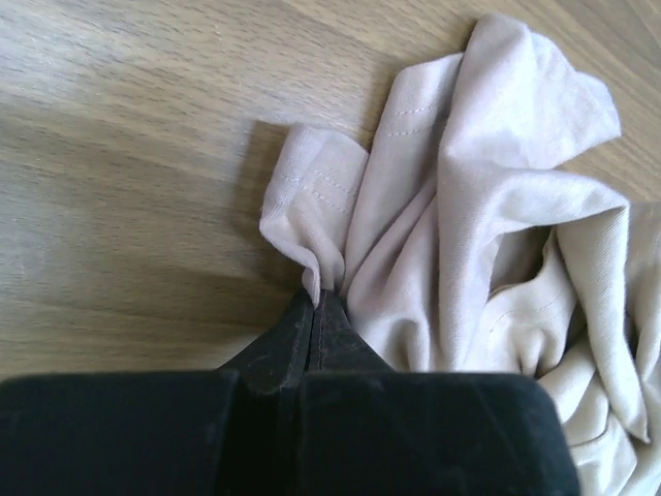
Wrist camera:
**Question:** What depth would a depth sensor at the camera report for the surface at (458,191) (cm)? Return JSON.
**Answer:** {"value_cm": 12.6}

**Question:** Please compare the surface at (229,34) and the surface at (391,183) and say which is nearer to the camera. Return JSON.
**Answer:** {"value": "surface at (229,34)"}

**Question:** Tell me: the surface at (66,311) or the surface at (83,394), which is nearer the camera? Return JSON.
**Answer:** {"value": "surface at (83,394)"}

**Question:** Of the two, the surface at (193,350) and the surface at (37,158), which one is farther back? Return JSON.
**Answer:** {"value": "surface at (193,350)"}

